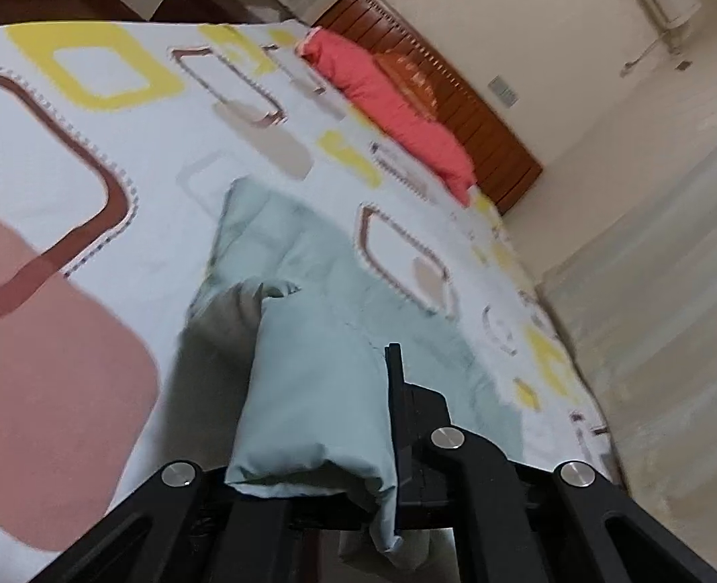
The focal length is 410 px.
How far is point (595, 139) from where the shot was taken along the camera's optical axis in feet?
5.864

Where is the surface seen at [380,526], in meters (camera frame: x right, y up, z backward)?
(0.004, -0.046, -0.072)

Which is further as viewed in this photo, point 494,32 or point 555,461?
point 494,32

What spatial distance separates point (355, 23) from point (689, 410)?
1.975 meters

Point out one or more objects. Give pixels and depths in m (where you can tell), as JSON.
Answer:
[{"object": "wooden headboard", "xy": [460, 103], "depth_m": 1.858}, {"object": "red pillow", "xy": [387, 103], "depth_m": 1.445}, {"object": "white patterned cover", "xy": [11, 170]}, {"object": "pale green quilted jacket", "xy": [313, 379]}]

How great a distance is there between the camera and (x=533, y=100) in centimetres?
186.9

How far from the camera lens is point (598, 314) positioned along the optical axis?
1.187 meters

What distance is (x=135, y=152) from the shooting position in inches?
14.78

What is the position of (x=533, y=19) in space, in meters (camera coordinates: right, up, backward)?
(0.872, 1.356, -1.627)

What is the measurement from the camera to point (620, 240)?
1225 mm

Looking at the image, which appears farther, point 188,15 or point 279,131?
point 188,15

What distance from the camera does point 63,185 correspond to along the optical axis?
28.0 centimetres

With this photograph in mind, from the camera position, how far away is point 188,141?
465 mm

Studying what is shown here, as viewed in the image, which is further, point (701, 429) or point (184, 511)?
point (701, 429)

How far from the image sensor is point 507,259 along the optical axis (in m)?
1.572

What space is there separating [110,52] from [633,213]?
156.1cm

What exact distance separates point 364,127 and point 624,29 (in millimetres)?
1686

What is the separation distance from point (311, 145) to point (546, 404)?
743mm
